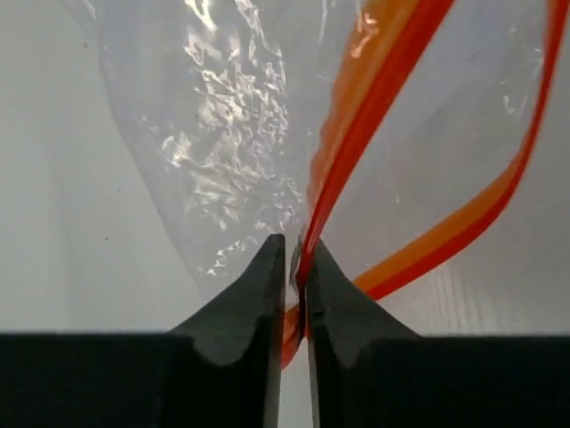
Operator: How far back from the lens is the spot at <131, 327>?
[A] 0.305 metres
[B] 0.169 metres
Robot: [A] 0.305 metres
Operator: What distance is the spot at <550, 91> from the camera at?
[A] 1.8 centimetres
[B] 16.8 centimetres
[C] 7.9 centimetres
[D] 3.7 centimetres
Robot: [B] 16.8 centimetres
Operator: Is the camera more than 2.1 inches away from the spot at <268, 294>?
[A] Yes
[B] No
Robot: [A] Yes
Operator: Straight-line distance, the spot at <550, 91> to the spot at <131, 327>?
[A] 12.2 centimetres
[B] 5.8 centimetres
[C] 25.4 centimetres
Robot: [C] 25.4 centimetres
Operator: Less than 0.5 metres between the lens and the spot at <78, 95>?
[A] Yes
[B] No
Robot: [A] Yes
